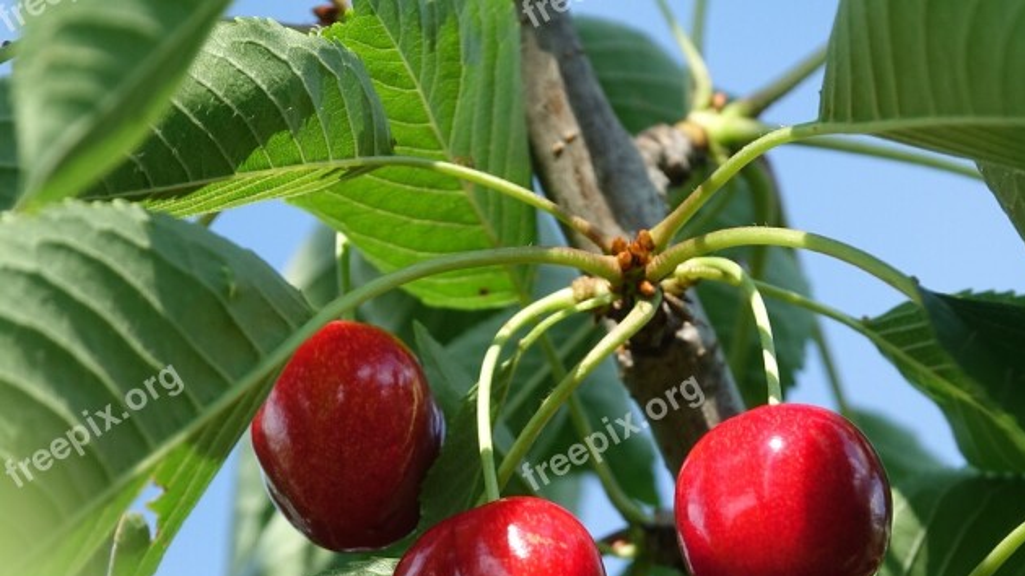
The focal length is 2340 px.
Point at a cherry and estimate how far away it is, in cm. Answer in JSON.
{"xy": [348, 438], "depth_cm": 25.7}
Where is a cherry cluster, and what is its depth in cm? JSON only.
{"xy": [540, 557], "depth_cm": 24.1}
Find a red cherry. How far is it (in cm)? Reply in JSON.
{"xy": [781, 514], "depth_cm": 23.6}
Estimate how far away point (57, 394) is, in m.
0.22
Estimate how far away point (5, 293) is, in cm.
21.8
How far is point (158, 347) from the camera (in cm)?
22.7
